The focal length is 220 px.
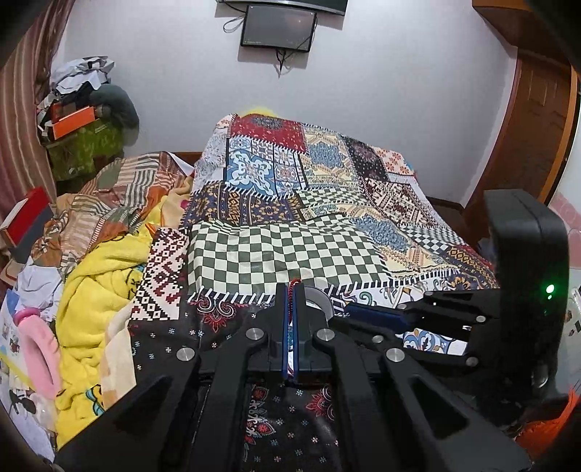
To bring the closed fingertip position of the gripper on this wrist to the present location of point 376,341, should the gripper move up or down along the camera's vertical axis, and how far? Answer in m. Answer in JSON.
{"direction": "down", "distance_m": 0.031}

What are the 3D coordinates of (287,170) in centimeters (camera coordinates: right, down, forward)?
(-1.1, -17.0, 58.3)

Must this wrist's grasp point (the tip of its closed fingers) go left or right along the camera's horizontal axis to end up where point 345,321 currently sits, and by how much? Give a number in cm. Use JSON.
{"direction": "right", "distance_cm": 3.9}

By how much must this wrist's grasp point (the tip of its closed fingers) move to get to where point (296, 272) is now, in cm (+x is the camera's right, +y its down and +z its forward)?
(0.6, 1.1, 13.1)

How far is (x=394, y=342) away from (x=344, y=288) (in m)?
0.134

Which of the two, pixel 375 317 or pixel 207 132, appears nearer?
pixel 375 317

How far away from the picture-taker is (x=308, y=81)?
1138 mm

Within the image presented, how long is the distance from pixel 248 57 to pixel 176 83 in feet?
1.551

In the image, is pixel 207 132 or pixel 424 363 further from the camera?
pixel 207 132

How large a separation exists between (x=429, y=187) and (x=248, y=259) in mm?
2060

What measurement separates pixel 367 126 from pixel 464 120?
97.0cm

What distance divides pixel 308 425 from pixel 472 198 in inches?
94.56

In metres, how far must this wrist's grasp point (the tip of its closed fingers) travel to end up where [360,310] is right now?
0.064

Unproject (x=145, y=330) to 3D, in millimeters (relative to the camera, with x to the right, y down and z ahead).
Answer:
(-152, 101, 181)

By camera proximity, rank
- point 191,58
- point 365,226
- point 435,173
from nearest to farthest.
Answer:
1. point 365,226
2. point 191,58
3. point 435,173

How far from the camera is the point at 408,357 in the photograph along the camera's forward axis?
6.1cm

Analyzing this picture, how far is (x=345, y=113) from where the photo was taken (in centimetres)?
129.4

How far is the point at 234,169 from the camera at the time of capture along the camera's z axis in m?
0.485

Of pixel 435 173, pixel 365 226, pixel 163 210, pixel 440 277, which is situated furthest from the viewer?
pixel 435 173

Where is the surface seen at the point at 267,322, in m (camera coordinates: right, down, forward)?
(-0.010, 0.037, 0.088)

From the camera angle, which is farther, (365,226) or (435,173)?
(435,173)

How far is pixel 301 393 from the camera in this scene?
0.555ft

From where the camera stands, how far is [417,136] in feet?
4.641

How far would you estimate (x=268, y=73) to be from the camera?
1.083 metres

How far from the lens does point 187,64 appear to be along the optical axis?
37.18 inches

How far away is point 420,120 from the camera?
131.8cm

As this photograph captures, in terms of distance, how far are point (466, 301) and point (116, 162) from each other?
1155 millimetres
